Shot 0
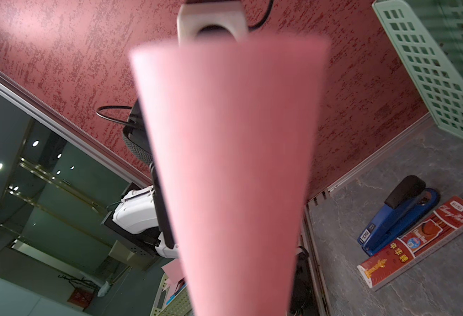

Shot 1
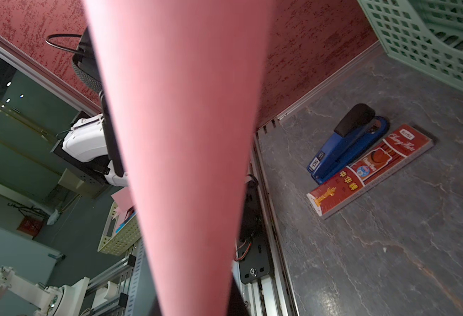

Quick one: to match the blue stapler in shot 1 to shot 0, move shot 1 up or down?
down
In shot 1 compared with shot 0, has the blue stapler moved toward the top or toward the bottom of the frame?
toward the top
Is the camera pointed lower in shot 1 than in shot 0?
yes
